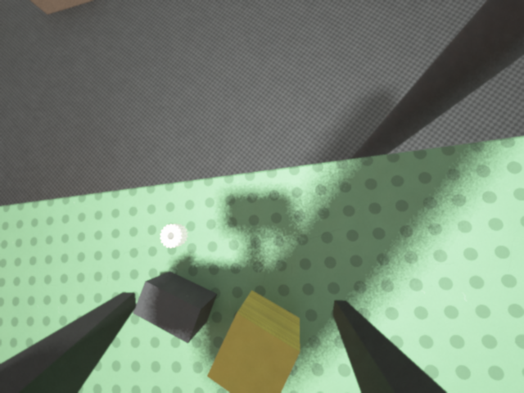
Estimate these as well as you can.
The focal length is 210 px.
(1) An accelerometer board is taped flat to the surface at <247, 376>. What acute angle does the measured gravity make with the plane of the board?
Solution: 90 degrees
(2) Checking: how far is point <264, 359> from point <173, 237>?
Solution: 148 mm
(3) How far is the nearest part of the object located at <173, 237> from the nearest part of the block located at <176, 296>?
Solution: 28 mm
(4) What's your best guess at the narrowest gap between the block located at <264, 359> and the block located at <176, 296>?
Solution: 28 mm
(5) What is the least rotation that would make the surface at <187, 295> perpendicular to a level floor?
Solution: 0 degrees
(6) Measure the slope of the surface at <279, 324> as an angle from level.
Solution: 90 degrees
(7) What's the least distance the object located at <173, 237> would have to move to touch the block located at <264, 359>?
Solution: 90 mm
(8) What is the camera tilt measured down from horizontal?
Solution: 78 degrees
